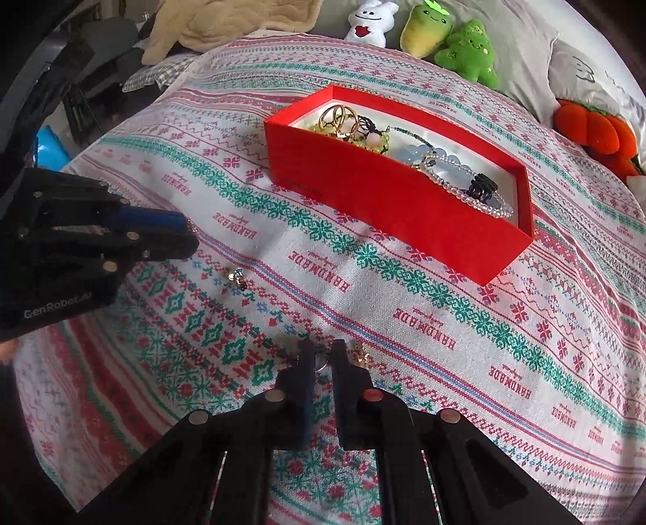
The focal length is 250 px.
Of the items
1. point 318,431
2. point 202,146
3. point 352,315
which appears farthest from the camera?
point 202,146

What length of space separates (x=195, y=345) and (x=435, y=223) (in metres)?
0.153

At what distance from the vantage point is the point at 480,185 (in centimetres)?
10.7

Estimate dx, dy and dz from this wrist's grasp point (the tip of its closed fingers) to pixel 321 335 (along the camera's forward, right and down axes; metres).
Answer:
(0.001, -0.002, -0.009)

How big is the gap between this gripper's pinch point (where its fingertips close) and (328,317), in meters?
0.019

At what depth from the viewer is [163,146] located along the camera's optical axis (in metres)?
0.183

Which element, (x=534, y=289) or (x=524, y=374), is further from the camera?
(x=534, y=289)

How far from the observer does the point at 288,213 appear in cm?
16.4

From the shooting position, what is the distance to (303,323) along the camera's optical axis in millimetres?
132

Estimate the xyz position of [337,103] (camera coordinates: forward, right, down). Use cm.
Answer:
(17.6, 1.2, -15.7)

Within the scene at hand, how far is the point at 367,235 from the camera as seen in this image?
0.161m

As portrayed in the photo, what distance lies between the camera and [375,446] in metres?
0.063

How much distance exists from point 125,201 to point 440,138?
9.04 inches

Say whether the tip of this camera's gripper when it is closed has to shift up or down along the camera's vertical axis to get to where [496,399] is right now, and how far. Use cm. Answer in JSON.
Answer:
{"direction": "down", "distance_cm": 3.3}

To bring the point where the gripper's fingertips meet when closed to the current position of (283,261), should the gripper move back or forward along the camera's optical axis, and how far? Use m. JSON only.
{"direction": "forward", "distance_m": 0.020}

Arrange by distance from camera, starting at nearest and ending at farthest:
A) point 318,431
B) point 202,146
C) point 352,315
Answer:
point 318,431 < point 352,315 < point 202,146

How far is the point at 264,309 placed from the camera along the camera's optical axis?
13.3 centimetres

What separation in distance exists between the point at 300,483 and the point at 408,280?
0.417ft

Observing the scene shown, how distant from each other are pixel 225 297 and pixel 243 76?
1.230 feet

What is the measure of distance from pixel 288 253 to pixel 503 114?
1.323ft

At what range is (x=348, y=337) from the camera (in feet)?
0.428

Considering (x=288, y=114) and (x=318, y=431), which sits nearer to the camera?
(x=318, y=431)

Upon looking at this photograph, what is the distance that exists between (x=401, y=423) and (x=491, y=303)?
0.122 meters

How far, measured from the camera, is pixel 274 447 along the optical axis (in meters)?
0.062

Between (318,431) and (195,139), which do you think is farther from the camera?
(195,139)

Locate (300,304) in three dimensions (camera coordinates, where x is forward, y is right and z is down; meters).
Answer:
(0.138, -0.013, 0.012)

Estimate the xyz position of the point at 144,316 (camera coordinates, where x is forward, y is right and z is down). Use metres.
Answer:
(0.123, -0.110, 0.020)
